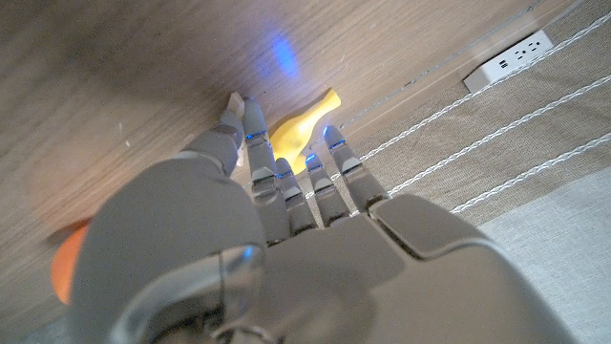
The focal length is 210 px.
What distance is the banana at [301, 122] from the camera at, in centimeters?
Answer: ~20.4 centimeters.
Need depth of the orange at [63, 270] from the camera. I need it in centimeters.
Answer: ~16.3 centimeters.
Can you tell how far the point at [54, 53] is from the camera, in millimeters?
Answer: ~73 millimeters.
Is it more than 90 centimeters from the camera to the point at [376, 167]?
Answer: No.
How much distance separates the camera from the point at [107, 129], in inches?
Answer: ~4.6 inches.
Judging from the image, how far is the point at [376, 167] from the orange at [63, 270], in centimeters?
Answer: ~55.3 centimeters.
